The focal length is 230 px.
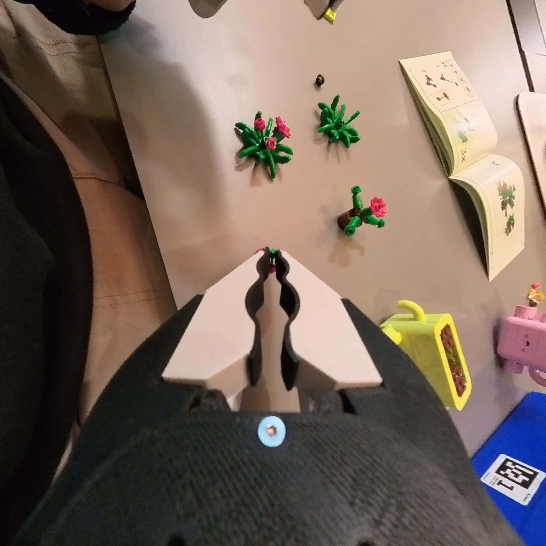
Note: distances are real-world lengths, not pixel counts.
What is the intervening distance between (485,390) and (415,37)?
15.86 inches

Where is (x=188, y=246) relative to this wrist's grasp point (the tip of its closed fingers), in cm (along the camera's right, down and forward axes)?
(-5.5, -0.3, -0.5)

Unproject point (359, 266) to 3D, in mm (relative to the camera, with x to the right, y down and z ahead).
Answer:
(75, -6, 200)

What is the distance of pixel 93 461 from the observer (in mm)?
49

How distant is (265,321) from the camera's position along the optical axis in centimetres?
16.3

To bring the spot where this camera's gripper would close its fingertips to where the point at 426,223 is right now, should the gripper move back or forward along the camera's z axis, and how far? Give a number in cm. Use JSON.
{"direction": "forward", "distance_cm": 8.6}

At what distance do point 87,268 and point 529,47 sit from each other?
696 mm

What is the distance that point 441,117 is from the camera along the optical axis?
0.243 m

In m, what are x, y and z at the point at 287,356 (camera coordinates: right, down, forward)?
(0.005, 0.027, 0.073)

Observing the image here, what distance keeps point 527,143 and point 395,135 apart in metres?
0.276

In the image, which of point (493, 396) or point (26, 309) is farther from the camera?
point (493, 396)

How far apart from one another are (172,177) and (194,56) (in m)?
0.092

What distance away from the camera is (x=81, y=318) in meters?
0.131

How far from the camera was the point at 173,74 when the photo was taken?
0.508 ft

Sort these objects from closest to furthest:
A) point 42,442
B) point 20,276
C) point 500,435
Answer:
point 20,276 → point 42,442 → point 500,435

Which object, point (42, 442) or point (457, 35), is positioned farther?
point (457, 35)

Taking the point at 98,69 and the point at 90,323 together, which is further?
the point at 98,69

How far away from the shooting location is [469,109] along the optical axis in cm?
26.7

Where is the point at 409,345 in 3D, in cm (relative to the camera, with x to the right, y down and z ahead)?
(10.5, 5.6, 17.7)

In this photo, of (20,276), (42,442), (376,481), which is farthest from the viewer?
(42,442)

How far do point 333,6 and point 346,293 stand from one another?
162mm

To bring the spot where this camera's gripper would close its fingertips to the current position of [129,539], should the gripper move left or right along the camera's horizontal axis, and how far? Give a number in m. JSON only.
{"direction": "left", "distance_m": 0.023}

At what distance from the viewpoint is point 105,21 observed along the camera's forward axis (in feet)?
0.417

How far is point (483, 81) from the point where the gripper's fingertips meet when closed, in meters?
0.408

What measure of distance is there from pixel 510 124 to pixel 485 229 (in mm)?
211

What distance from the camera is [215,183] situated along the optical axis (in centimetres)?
15.9

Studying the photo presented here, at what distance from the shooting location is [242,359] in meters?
0.069
